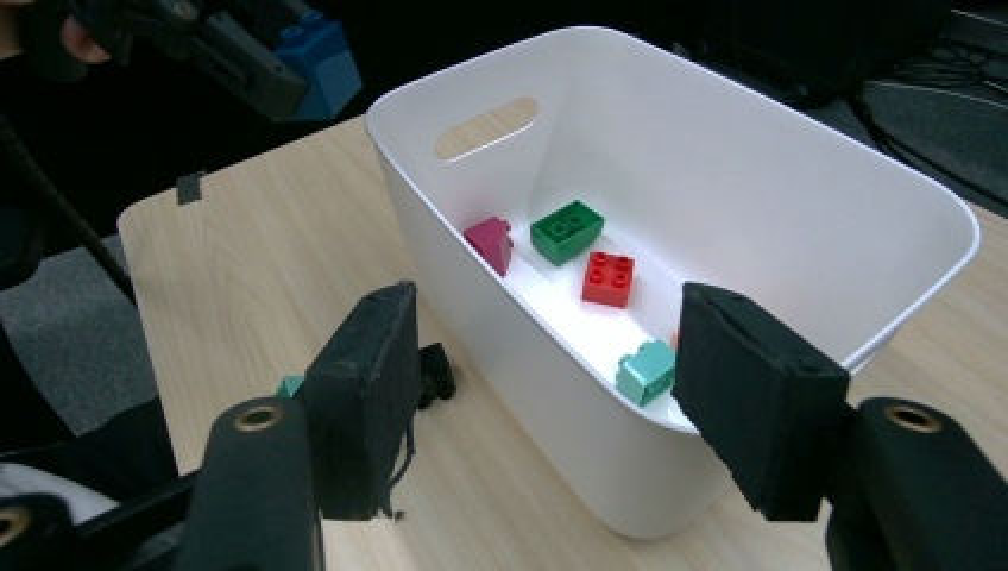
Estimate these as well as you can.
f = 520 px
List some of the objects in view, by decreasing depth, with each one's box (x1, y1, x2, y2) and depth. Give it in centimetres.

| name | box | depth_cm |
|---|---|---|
| teal toy brick | [530, 200, 604, 266] | 39.1 |
| maroon toy brick | [464, 217, 514, 276] | 37.4 |
| maroon toy brick | [582, 252, 635, 307] | 35.7 |
| white plastic bin | [366, 26, 979, 538] | 33.2 |
| teal toy brick | [616, 340, 675, 407] | 29.2 |

